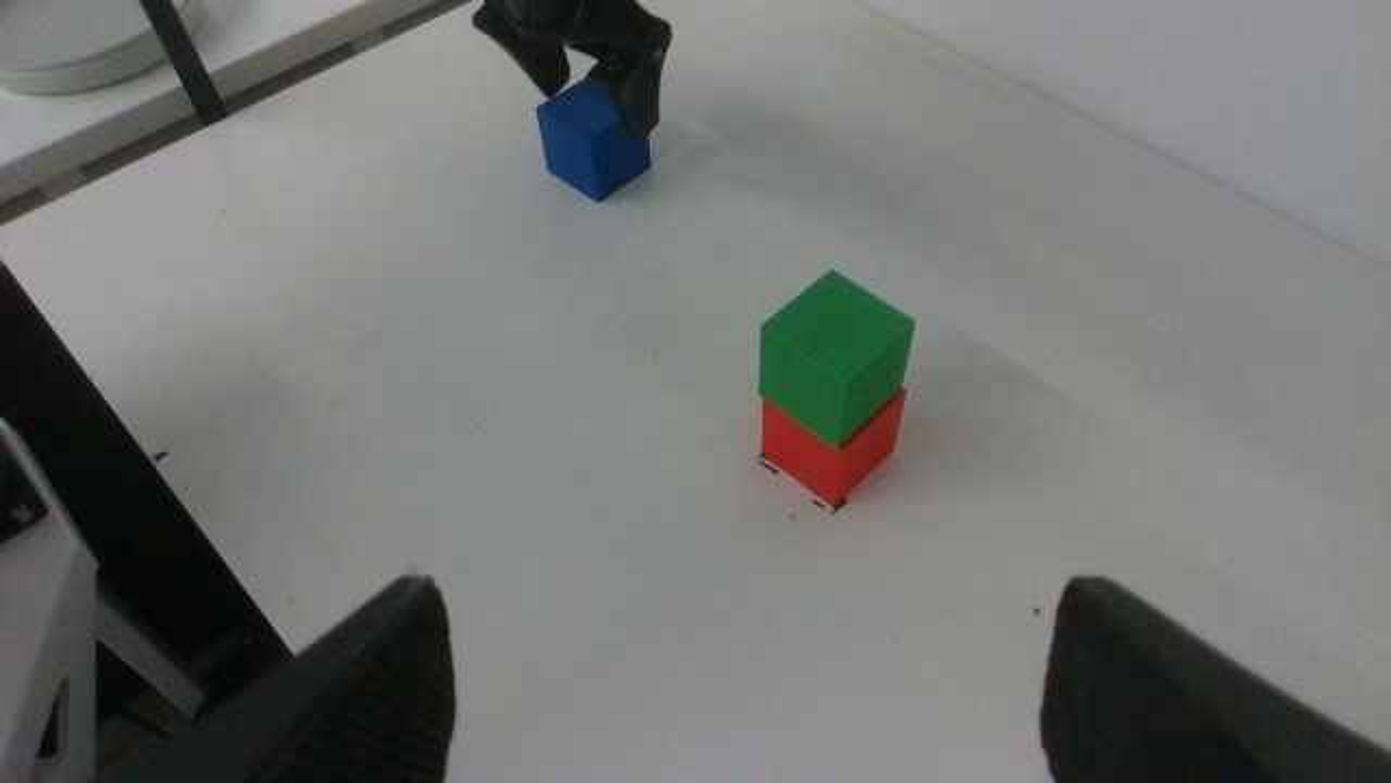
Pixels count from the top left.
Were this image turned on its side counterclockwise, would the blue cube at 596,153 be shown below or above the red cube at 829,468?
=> Below
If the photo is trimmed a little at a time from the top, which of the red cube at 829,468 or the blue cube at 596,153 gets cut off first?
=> The blue cube
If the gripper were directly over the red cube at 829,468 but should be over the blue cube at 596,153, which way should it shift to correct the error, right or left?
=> Left
